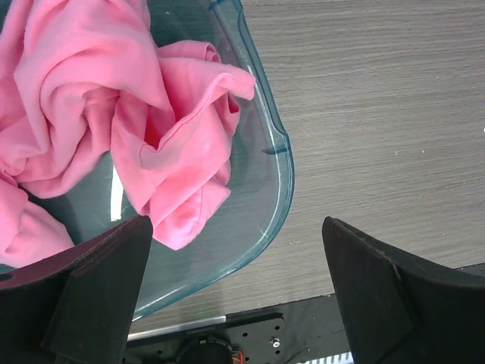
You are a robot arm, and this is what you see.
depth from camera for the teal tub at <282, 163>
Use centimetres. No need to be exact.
21 centimetres
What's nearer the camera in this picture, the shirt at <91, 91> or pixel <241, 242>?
the shirt at <91, 91>
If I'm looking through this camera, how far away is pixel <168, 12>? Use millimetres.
234 millimetres
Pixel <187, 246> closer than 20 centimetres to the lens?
nope
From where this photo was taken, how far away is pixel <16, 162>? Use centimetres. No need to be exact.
21 centimetres
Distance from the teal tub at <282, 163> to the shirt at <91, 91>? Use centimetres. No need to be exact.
13 centimetres
